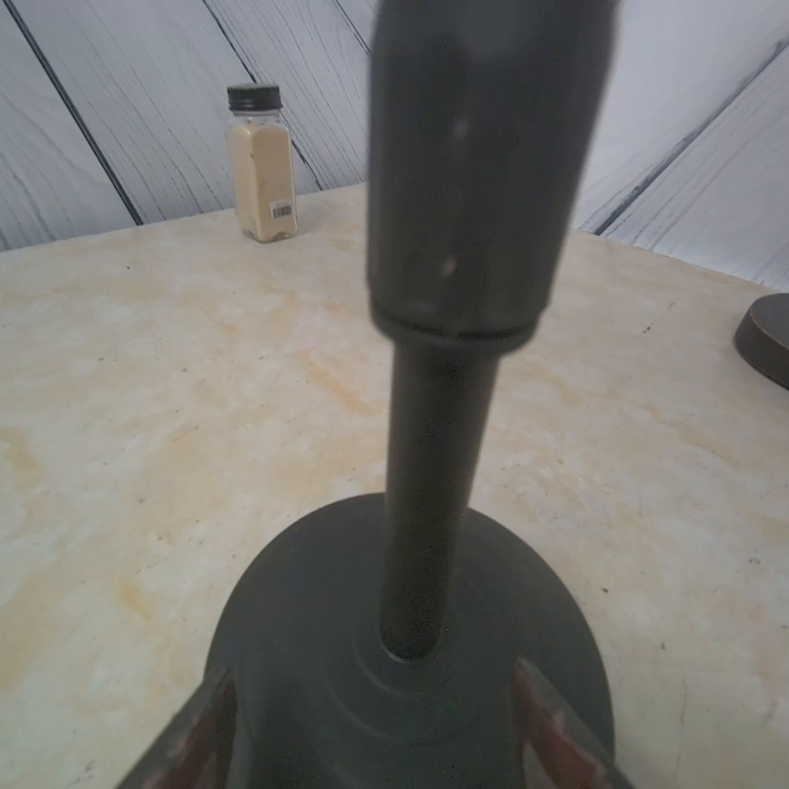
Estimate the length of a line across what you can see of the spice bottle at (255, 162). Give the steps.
Physical span ≈ 4.9 cm
Opposite edges: (232, 166), (291, 158)
Span in pixels = sqrt((291 - 232)^2 + (166 - 158)^2) = 60 px
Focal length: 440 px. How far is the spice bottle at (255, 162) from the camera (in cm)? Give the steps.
Depth = focal length * physical span / span in pixels = 440 * 4.9 / 60 = 35.9 cm
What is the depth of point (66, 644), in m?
0.136
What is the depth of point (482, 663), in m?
0.115
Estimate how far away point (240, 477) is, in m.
0.188
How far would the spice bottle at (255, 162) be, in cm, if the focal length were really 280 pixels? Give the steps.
Depth = focal length * physical span / span in pixels = 280 * 4.9 / 60 = 22.9 cm
